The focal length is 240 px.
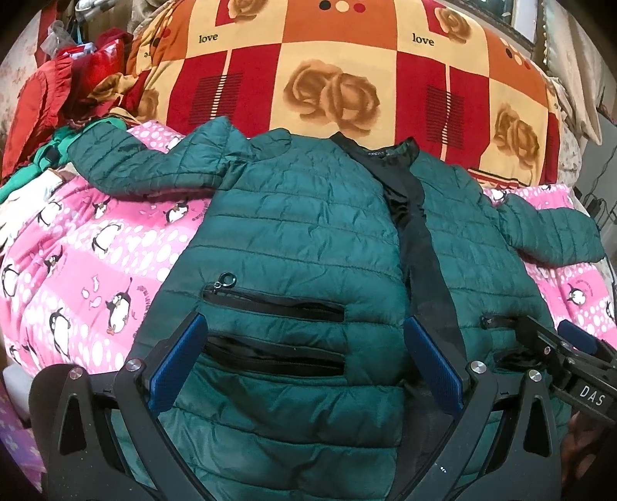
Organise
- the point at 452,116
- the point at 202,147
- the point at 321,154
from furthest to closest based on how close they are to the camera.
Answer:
the point at 452,116 → the point at 321,154 → the point at 202,147

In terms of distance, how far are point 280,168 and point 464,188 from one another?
341 mm

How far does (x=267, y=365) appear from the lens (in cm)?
14.5

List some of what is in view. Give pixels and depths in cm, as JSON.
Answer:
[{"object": "green jacket", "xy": [309, 231], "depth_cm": 23.0}]

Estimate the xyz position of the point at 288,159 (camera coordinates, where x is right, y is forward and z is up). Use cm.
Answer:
(-2.4, 31.9, 13.2)

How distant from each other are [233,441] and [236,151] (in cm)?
30.9

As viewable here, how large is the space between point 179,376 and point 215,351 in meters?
0.08

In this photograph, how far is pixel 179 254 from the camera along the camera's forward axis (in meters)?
0.22

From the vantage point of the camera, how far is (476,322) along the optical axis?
0.580 feet

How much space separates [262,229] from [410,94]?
0.45 metres

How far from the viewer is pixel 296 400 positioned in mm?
128

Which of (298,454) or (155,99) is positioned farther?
(155,99)

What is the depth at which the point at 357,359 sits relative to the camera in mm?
150

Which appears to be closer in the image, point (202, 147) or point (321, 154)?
point (202, 147)

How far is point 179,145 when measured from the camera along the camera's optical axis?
277 mm

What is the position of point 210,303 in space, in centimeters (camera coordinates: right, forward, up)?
(-7.3, 17.1, -3.9)

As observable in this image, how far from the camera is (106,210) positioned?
0.937 feet

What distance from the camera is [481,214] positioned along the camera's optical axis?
12.63 inches
